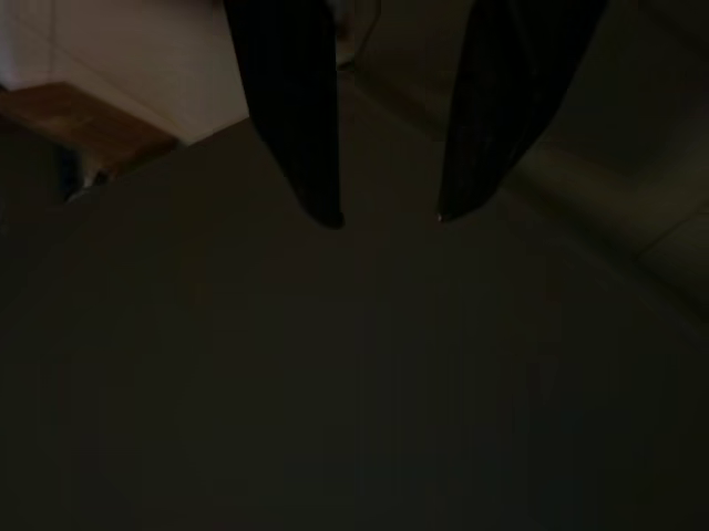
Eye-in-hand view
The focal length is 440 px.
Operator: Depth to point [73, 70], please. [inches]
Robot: 35
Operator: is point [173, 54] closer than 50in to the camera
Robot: yep
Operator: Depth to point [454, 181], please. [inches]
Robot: 3
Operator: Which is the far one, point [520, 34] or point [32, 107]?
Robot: point [32, 107]
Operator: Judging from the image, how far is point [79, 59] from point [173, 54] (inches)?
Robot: 9
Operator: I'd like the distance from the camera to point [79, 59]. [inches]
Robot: 34
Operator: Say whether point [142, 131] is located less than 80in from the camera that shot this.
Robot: yep
